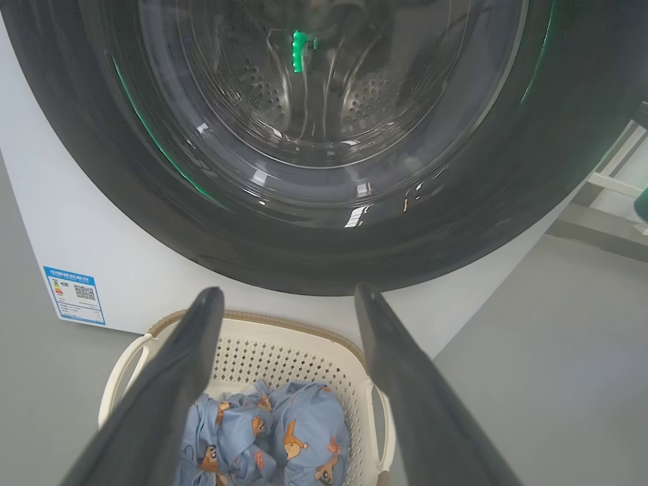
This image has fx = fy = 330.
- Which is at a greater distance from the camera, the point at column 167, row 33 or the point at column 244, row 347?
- The point at column 244, row 347.
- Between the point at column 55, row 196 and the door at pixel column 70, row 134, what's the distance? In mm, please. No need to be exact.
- 103 millimetres.
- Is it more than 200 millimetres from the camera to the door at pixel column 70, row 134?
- Yes.
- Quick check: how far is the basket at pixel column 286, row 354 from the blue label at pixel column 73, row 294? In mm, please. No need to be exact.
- 301 millimetres.
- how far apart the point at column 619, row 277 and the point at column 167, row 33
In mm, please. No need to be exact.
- 1476 millimetres.
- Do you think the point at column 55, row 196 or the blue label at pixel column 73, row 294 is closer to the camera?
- The point at column 55, row 196.
